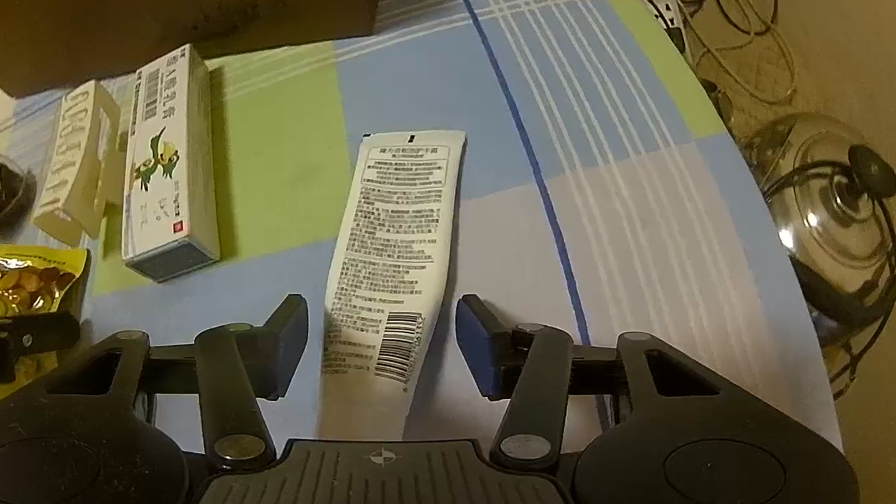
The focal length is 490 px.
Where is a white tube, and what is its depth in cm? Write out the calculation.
Pixel: (388, 269)
Edges: (328, 276), (443, 291)
Size in pixels = sqrt((443 - 328)**2 + (291 - 276)**2) = 116 px
True size ~ 4.3 cm
Depth = focal length * true size / size in pixels = 490 * 4.3 / 116 = 18.2 cm
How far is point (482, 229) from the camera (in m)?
0.186
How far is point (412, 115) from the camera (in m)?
0.221
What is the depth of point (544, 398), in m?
0.070
